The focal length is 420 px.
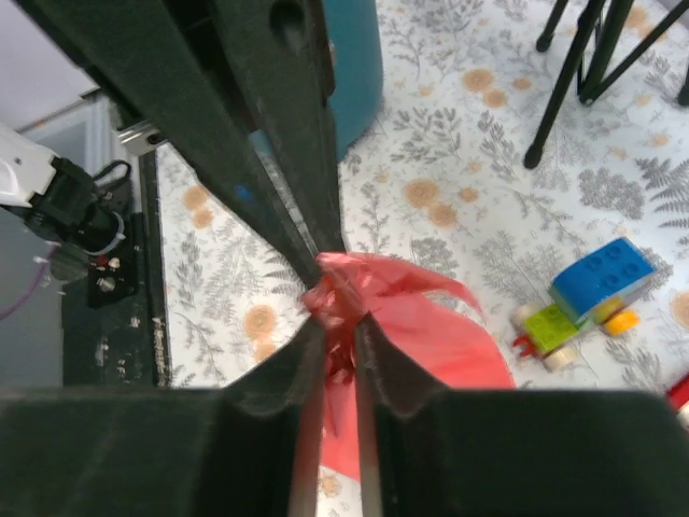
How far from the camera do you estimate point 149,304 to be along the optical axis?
1.733ft

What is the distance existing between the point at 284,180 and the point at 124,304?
1.676 feet

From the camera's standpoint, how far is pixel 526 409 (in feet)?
0.109

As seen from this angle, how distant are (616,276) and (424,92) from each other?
1.213ft

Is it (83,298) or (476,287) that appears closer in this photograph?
(476,287)

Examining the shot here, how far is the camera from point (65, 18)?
0.079 meters

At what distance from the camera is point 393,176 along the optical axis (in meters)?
0.515

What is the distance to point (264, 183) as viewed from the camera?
0.104 meters

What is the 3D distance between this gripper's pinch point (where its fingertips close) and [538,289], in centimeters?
33.4

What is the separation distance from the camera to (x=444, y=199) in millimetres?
486

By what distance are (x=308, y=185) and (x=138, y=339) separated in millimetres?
486

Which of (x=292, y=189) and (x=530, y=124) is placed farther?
(x=530, y=124)

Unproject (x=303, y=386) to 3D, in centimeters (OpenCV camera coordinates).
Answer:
(-0.8, 2.4, 8.2)

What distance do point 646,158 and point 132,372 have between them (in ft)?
2.044

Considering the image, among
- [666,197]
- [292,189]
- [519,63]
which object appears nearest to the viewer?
[292,189]

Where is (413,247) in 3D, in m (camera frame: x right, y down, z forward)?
(0.077, -0.018, 0.470)

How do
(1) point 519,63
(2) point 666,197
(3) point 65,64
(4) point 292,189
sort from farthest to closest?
1. (3) point 65,64
2. (1) point 519,63
3. (2) point 666,197
4. (4) point 292,189

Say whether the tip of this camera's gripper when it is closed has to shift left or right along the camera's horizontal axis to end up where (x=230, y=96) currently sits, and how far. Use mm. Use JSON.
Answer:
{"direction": "left", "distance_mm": 25}

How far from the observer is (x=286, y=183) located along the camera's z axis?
0.347 feet

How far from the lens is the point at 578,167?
46.3 cm

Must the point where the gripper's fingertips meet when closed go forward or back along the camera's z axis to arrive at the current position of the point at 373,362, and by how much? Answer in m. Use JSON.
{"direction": "back", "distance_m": 0.053}

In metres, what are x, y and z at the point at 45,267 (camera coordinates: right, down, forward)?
(-0.424, 0.006, 0.593)

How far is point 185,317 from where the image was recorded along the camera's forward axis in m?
0.504

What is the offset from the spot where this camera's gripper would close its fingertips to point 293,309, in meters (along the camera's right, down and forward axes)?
(-0.056, 0.033, 0.324)

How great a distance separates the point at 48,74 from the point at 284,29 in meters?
0.798

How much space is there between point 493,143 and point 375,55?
172mm

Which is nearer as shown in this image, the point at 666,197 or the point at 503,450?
the point at 503,450
